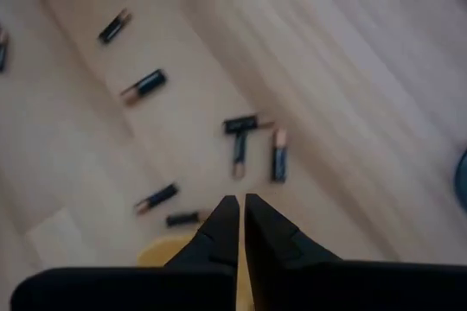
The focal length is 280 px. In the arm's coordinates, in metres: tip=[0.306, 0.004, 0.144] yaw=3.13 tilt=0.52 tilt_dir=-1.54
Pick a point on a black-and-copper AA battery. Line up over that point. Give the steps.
Black-and-copper AA battery: at (164, 194)
Where the gripper would land: (223, 203)
Gap right in the picture ≈ -0.054 m
Gap up in the picture ≈ 0.008 m
Picture right, in the arm's axes = (cos(yaw), sin(yaw)) = (cos(3.13), sin(3.13)) = (-1.000, 0.012)
Picture up, in the arm's axes = (-sin(yaw), cos(yaw)) = (-0.012, -1.000)
Move = gap right × picture right + gap up × picture up = -0.054 × (-1.000, 0.012) + 0.008 × (-0.012, -1.000) = (0.054, -0.009) m
Goal = tip + move = (0.306, 0.004) + (0.054, -0.009) = (0.360, -0.005) m
Distance to move = √(0.054² + (-0.009)²) = 0.055 m
Lined up to begin with (within 0.02 m)? 0.055 ≥ 0.02, so no
